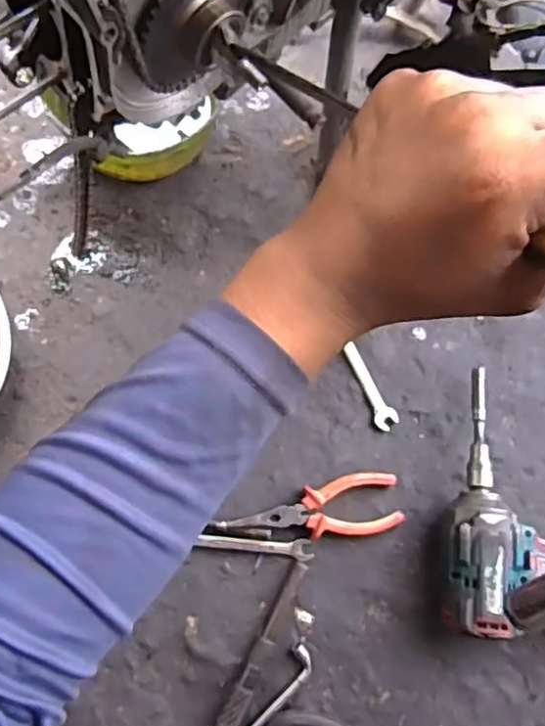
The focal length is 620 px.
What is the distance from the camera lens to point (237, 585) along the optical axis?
57.5 centimetres

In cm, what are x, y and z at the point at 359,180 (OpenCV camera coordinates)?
(3.1, -6.6, 23.1)

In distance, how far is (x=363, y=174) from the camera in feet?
0.756

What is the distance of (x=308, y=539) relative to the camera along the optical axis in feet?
1.906

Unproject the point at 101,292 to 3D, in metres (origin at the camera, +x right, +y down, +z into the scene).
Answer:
(-0.174, -0.071, 0.609)

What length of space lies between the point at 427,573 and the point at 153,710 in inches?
11.04

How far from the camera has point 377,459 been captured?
1.981ft

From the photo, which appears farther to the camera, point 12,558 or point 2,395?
point 2,395

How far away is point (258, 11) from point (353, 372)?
1.098 feet

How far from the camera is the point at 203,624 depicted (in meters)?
0.566

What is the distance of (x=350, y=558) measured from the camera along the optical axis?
0.588m

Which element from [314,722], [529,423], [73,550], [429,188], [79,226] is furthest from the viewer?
[529,423]

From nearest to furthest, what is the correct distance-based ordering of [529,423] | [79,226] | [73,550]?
[73,550]
[79,226]
[529,423]

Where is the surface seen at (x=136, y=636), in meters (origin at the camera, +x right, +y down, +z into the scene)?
(-0.127, 0.254, 0.559)

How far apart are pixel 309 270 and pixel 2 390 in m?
0.434

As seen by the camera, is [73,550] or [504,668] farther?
[504,668]

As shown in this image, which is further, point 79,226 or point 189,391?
point 79,226

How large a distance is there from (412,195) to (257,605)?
45.9 cm

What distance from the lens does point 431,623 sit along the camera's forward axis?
1.922 ft

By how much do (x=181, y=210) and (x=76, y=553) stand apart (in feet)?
1.518

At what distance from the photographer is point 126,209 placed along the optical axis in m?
0.625

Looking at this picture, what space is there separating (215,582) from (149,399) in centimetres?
38.4

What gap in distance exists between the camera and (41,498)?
0.234 m
